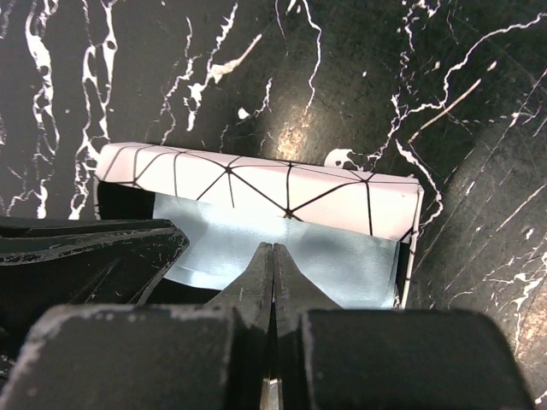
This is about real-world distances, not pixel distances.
The spot at (509, 216) and the spot at (97, 286) are 0.176 m apart.
Between the spot at (97, 286) and the spot at (195, 219), the object deeper in the scene is the spot at (195, 219).
Of the spot at (509, 216) and the spot at (165, 202), the one with the larger depth is the spot at (165, 202).
The distance between the lens and the spot at (193, 63) is 0.182 m.
Looking through the camera, the spot at (97, 200) is about 0.178 m away.
The spot at (435, 51) appears at a camera distance of 0.140 m.
Between the spot at (435, 51) and the spot at (165, 202), the distance is 0.158 m.
